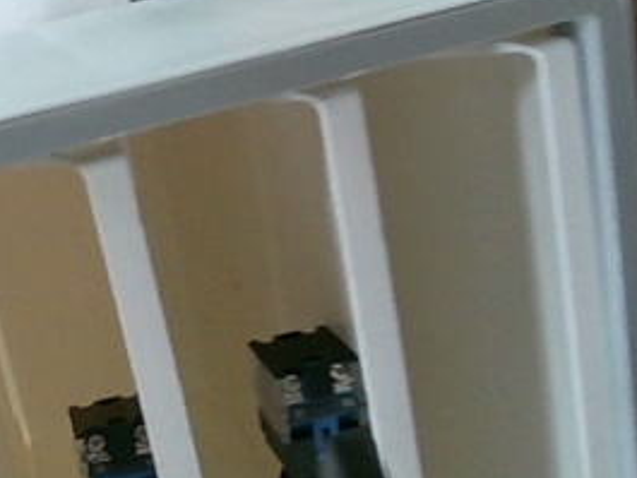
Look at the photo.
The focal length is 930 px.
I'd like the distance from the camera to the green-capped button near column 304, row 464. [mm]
Approximately 322 millimetres.
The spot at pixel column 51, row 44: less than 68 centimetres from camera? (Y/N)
Y
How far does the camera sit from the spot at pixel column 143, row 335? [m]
Estimated at 0.257 metres.
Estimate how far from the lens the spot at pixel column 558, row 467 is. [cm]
About 35.2 centimetres.
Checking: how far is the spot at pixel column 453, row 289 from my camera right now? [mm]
Maybe 329 millimetres.
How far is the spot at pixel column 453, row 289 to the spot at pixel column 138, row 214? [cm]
The distance is about 12.7 centimetres.
